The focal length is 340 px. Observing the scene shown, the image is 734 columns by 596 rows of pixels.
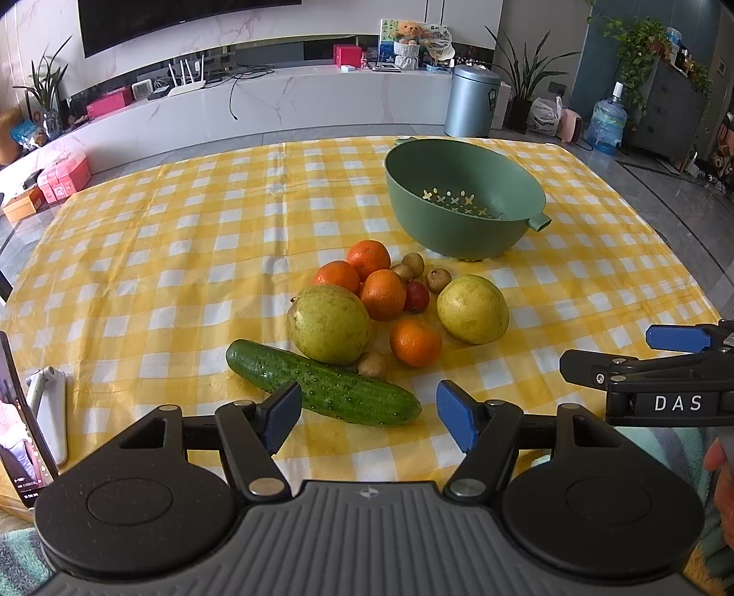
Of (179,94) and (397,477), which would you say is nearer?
(397,477)

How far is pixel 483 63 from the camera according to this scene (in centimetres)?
162.5

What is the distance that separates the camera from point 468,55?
1598 mm

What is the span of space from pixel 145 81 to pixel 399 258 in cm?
192.6

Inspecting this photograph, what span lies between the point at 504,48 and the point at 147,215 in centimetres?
218.6

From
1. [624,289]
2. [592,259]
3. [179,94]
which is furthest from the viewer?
[179,94]

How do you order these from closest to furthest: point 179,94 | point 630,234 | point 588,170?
1. point 630,234
2. point 588,170
3. point 179,94

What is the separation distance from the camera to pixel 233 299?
0.328 meters

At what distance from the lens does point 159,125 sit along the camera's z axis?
1.313 metres

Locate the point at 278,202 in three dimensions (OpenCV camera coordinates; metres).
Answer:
(-0.122, -0.142, 0.441)

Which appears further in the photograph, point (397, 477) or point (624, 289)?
point (624, 289)

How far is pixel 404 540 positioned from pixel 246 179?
529mm

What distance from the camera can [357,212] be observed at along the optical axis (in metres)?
0.432

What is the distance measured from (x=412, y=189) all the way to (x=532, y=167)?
1.051 ft

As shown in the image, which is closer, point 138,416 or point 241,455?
point 241,455

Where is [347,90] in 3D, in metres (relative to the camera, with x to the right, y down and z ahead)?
(-0.105, -1.080, 1.467)

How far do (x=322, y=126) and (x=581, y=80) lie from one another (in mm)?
1953

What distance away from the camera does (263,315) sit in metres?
0.318

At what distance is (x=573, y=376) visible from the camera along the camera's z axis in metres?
0.160

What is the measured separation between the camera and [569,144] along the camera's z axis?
1841 mm

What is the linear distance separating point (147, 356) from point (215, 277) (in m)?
0.115

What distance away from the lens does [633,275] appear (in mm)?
396

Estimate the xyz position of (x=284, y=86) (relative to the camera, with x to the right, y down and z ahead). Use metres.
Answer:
(-0.405, -1.068, 1.378)
